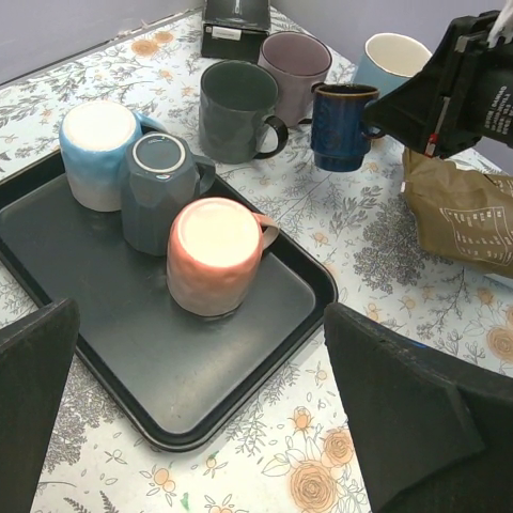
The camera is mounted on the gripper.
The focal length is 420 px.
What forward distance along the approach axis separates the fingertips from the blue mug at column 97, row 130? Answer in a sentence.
Ignoring sideways offset, the blue mug at column 97, row 130 is ahead of the fingertips along the gripper's pointing direction by 11 inches.
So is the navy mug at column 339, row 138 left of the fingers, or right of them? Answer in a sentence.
Relative to the end effector, the navy mug at column 339, row 138 falls on the right.
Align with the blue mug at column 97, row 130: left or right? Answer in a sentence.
Compared with the jaws, the blue mug at column 97, row 130 is off to the left.
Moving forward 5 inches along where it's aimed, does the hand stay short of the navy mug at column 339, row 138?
Yep.
